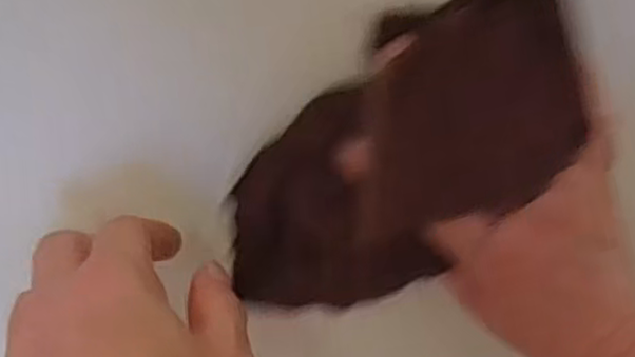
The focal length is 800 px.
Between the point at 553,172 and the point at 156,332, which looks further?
the point at 553,172

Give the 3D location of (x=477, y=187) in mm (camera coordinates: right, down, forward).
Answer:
(61, 4, 302)

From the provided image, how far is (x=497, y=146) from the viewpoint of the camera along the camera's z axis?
11.66 inches

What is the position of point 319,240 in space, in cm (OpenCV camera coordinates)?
(0.1, 2.5, 31.7)

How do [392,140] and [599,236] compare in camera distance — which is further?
[599,236]

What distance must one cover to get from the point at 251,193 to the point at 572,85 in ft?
0.428

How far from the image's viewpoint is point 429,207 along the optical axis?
302mm

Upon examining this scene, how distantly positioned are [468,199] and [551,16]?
0.073 meters

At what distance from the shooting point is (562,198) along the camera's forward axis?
0.311 metres

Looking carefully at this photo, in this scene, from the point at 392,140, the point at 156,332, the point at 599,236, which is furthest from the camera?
the point at 599,236

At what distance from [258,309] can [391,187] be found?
0.078 m

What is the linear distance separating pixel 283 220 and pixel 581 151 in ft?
0.396

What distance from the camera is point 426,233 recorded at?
0.999 feet

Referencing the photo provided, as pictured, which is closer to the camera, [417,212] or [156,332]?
[156,332]

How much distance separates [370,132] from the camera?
29.4 cm

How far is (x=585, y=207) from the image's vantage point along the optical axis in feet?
1.039

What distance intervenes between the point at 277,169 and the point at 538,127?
102 mm

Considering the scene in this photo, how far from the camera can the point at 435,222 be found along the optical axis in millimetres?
304

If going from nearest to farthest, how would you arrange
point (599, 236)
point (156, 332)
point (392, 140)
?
point (156, 332) → point (392, 140) → point (599, 236)

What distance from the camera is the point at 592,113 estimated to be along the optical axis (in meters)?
0.306

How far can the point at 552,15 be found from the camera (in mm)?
284

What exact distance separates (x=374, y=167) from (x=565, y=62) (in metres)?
0.080

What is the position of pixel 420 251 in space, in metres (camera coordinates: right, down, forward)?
(0.040, 0.028, 0.308)
